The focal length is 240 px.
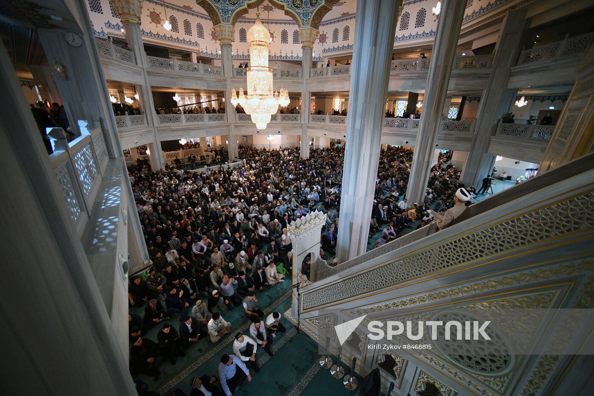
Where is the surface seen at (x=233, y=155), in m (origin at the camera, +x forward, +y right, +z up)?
(14.49, -3.85, 2.57)

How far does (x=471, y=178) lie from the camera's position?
9.89 meters

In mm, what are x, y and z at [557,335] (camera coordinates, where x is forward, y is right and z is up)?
(1658, 1824, -962)

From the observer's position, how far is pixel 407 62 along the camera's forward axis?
33.1 ft

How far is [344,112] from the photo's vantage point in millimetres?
15648

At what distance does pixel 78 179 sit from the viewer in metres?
2.14

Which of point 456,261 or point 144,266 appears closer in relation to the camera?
point 456,261

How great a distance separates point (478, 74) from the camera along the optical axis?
28.9 feet

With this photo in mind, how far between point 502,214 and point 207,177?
411 inches

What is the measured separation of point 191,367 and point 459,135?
1134 centimetres

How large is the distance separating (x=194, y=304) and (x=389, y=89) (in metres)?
11.0

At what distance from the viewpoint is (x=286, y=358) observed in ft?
12.2

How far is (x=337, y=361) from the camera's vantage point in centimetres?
348

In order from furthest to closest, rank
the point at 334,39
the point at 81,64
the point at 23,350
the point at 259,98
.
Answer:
the point at 334,39 > the point at 259,98 > the point at 81,64 > the point at 23,350

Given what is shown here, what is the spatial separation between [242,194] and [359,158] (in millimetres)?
4888

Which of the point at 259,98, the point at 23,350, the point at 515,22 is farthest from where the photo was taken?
the point at 515,22

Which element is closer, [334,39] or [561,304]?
[561,304]

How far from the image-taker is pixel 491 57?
8562 millimetres

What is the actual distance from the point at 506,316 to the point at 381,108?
3.97 meters

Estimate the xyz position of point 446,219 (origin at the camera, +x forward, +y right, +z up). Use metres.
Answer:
(2.80, 1.76, -0.26)

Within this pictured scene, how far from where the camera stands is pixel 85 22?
395 cm

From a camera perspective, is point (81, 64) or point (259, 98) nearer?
point (81, 64)

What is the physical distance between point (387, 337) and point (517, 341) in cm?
128
